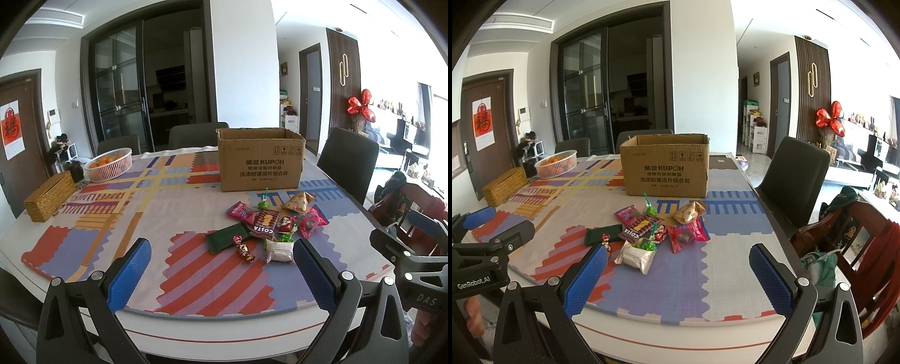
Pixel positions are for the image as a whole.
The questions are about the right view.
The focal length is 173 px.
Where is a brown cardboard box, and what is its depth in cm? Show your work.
Location: (665, 173)
Opposite edges: (621, 166), (708, 166)
Apparent size = 708 − 621 = 87 px
Real size ≈ 23.0 cm
Depth = focal length × real size ÷ apparent size = 173 × 23.0 ÷ 87 = 45.7 cm
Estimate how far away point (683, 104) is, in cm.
143.4
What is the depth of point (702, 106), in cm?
142.2
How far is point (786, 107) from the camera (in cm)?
267.4
